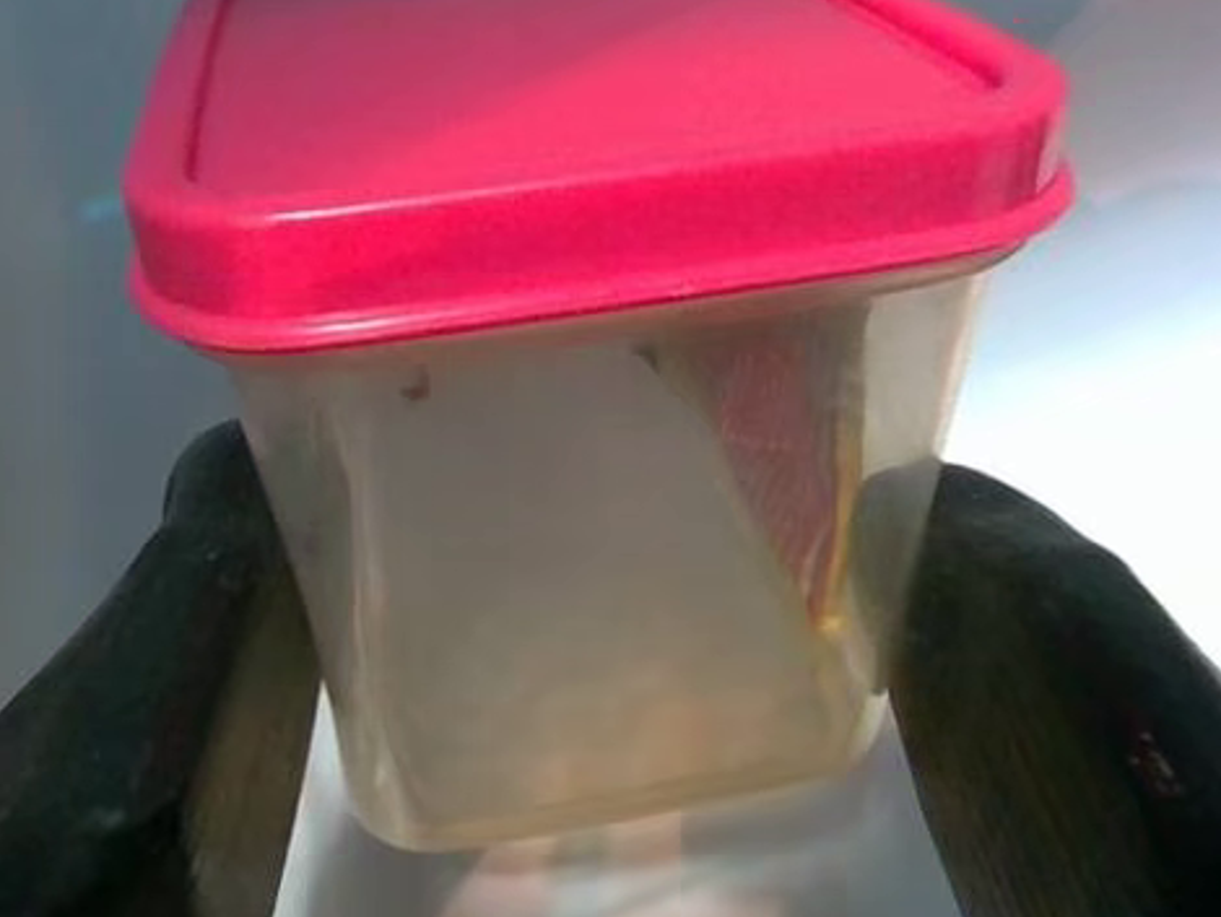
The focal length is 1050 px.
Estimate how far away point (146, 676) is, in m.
0.063
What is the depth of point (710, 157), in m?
0.061
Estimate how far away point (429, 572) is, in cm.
8.1
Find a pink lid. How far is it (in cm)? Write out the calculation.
Position in the image: (442, 123)
Opposite edges: (128, 161), (1028, 49)
Size in the image = √((1028 - 128)² + (161 - 49)²) = 907 px
True size ≈ 6.1 cm
Depth = focal length · true size / size in the image = 1050 · 6.1 / 907 = 7.1 cm
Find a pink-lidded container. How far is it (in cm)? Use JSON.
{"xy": [575, 227], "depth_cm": 6.1}
